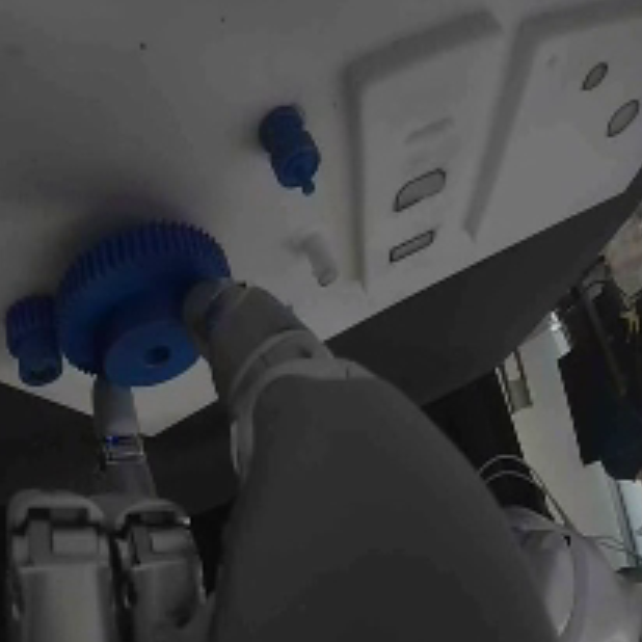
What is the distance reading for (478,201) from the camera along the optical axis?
20.6 centimetres

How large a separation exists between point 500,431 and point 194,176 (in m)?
1.854

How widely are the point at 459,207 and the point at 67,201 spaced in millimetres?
169

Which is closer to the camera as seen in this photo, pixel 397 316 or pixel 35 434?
pixel 35 434

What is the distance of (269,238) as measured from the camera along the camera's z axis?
0.166 meters

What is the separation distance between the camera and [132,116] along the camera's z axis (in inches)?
3.83

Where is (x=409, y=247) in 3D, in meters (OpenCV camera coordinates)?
(0.044, -0.029, 0.209)

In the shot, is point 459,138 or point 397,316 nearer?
point 459,138

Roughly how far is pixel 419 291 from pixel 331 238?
11.9 centimetres

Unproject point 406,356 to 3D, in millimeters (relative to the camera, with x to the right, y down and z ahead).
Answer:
(81, 25, 399)

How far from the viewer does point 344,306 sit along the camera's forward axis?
24.9 centimetres

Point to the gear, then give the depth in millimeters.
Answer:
[132, 303], 124 millimeters

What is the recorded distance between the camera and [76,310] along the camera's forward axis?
0.115 metres

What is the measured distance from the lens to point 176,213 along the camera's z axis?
13.1 centimetres

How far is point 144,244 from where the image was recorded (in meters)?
0.120

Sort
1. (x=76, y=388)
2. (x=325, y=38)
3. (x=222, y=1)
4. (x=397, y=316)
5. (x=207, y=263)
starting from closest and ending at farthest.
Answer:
(x=222, y=1) → (x=325, y=38) → (x=207, y=263) → (x=76, y=388) → (x=397, y=316)

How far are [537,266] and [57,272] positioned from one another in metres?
0.359

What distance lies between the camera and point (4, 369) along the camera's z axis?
13.7cm
